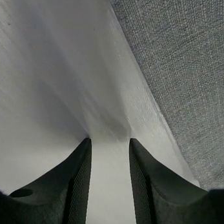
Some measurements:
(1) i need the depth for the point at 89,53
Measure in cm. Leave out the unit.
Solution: 10.9
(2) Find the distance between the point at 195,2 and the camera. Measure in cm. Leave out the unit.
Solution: 10.0
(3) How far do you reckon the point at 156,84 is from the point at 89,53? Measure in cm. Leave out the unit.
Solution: 3.9
